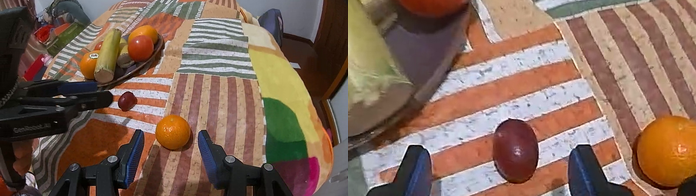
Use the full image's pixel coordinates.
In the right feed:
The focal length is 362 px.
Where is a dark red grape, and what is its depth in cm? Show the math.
Location: (516, 158)
Endpoints: (514, 184), (516, 119)
Apparent size = sqrt((516 - 514)^2 + (184 - 119)^2) = 65 px
Actual size ≈ 2.9 cm
Distance from the camera = focal length * actual size / apparent size = 362 * 2.9 / 65 = 16.2 cm
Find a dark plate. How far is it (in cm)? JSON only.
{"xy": [422, 51], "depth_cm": 18.0}
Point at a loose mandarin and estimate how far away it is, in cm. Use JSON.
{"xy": [672, 151], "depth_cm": 15.2}
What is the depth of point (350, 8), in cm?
13.4
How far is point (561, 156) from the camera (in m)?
0.17
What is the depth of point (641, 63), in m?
0.20
